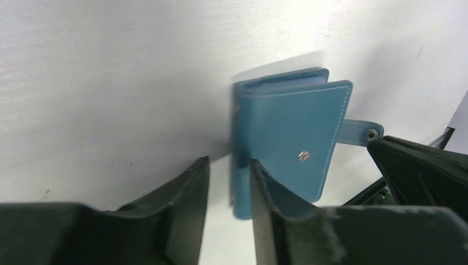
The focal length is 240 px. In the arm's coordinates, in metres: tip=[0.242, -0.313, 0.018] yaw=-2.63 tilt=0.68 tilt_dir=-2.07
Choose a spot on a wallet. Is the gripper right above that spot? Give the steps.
Wallet: pixel (291, 125)
Spot straight below the gripper: (220, 153)
Error right in the picture ≈ 0.041 m
Error up in the picture ≈ 0.017 m
Picture right, in the arm's axes = (cos(yaw), sin(yaw)) = (cos(-2.63), sin(-2.63)) = (-0.872, -0.490)
Picture up, in the arm's axes = (-sin(yaw), cos(yaw)) = (0.490, -0.872)
Move = error right · picture right + error up · picture up = 0.041 · (-0.872, -0.490) + 0.017 · (0.490, -0.872) = (-0.027, -0.035) m
Target = tip + move = (0.242, -0.313) + (-0.027, -0.035) = (0.215, -0.348) m
Distance to move = √((-0.027)² + (-0.035)²) = 0.044 m
Lined up (within 0.02 m)? 0.044 ≥ 0.02, so no
